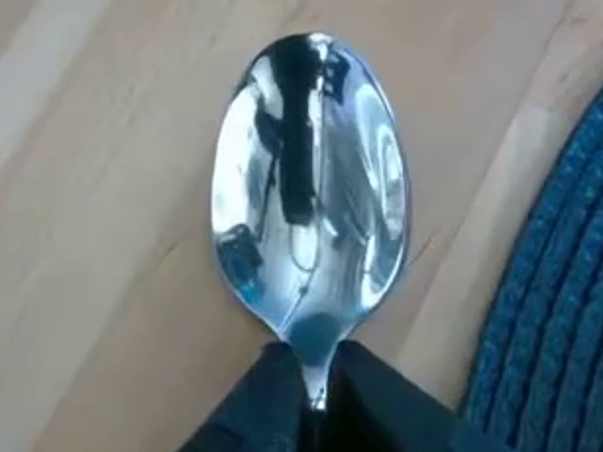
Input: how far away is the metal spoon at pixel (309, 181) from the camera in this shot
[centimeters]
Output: 10.1 centimeters
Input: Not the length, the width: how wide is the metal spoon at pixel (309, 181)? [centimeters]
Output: 3.2 centimeters
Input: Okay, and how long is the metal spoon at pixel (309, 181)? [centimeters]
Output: 5.9 centimeters
